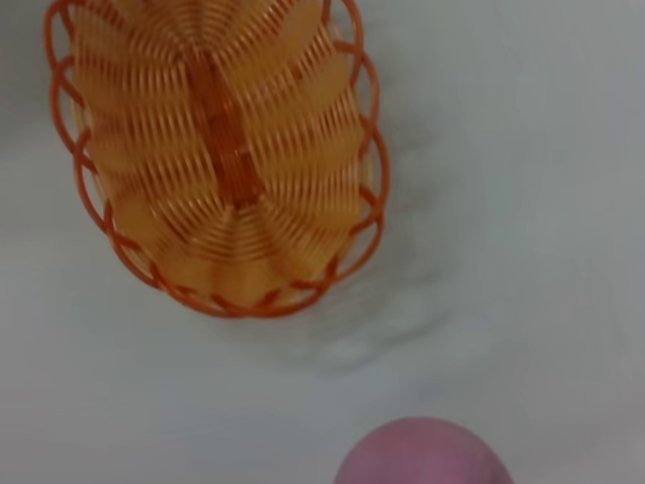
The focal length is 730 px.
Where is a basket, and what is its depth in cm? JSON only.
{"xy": [226, 146], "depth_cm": 31.2}
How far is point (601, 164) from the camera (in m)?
0.32
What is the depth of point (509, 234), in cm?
31.2
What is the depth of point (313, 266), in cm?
27.6
